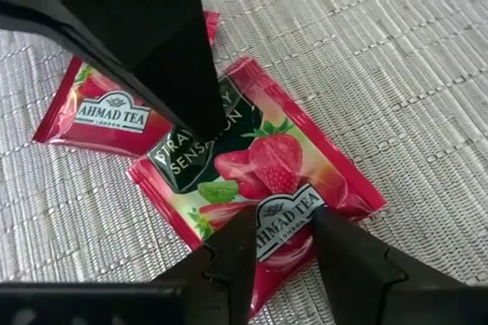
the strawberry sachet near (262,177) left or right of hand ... left
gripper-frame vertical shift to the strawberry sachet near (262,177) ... up: 1.6 centimeters
